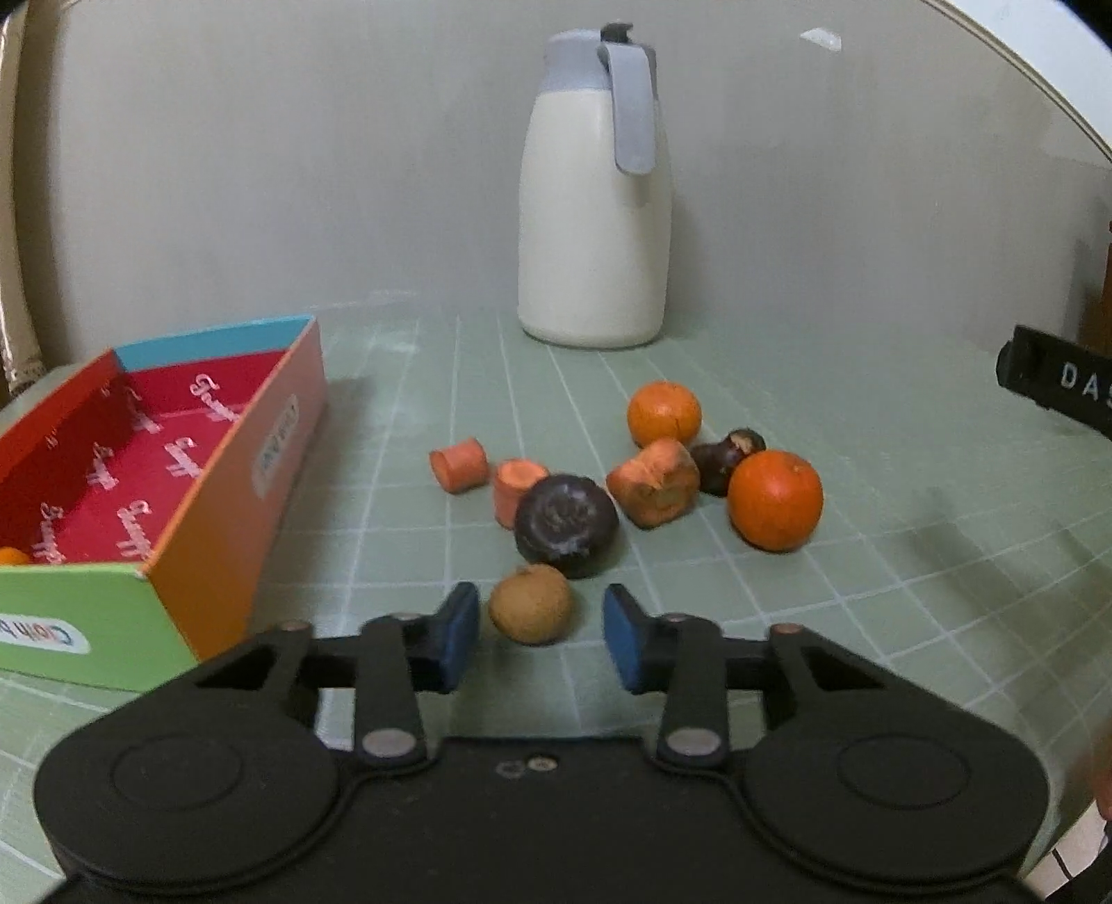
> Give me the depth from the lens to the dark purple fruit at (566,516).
18 centimeters
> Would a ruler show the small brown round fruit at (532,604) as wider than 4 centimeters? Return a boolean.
False
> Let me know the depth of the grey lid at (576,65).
30 centimeters
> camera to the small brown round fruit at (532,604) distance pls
15 centimeters
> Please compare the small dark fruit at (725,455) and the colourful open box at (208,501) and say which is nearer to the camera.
The colourful open box
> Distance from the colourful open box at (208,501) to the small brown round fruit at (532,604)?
11 centimeters
